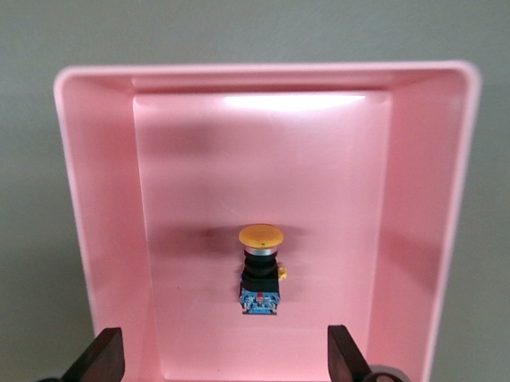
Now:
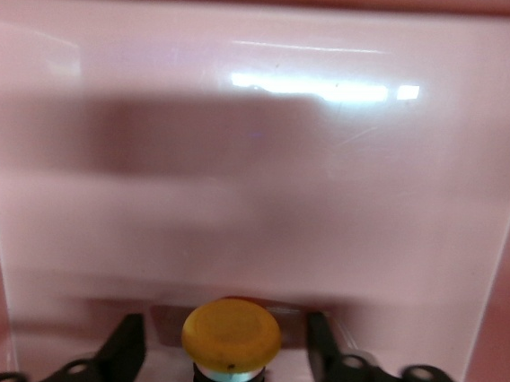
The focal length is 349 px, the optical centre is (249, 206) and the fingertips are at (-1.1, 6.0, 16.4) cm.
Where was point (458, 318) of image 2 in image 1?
[367, 233]
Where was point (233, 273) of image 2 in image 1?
[257, 212]
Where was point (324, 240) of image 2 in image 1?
[299, 193]
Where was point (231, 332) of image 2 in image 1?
[261, 233]
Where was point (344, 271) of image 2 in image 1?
[310, 209]
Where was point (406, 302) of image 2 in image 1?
[341, 225]
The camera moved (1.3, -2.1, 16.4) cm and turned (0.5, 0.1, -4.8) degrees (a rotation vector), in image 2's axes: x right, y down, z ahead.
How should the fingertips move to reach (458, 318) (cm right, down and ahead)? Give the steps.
Match in image 1: (367, 233)
Lens distortion: small
With the camera's turn undone = (367, 233) rotated by (-0.5, -0.1, 4.8) degrees = (364, 246)
Disparity in x = 364 - 458 = -94 px
Pixels from centre = 364 - 249 = 115 px
Depth = (focal length * move right - pixels from centre * move ahead) / disparity = (349 * 1.3 - 115 * 16.4) / (-94) = (453.7 - 1886) / (-94) = -1432.3 / (-94) = 15.2 cm
Right of the camera ~ 9.2 cm
Down from the camera ~ 5.0 cm
Offset = (right, down, depth) - fingertips = (9.2, 5.0, 15.2) - (-1.1, 6.0, 16.4) = (10.3, -1.0, -1.2) cm
Would the fingertips close on that exact spot? no
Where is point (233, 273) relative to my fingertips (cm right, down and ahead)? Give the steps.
Match in image 1: (257, 212)
Lens distortion: small
With the camera's turn undone = (257, 212) rotated by (-0.5, -0.1, 4.8) degrees = (256, 216)
Disparity in y = 216 - 273 = -57 px
Pixels from centre = 216 - 206 = 10 px
Depth = (focal length * move down - pixels from centre * move ahead) / disparity = (349 * (-2.1) - 10 * 16.4) / (-57) = (-732.9 - 164) / (-57) = -896.9 / (-57) = 15.7 cm
Right of the camera = (x - centre x) * depth / focal length = (233 - 249) * 15.7 / 349 = -0.7 cm
Down from the camera = (y - centre y) * depth / focal length = (273 - 206) * 15.7 / 349 = 3.0 cm
Offset = (right, down, depth) - fingertips = (-0.7, 3.0, 15.7) - (-1.1, 6.0, 16.4) = (0.4, -3.0, -0.7) cm
Would the fingertips close on that exact spot? no
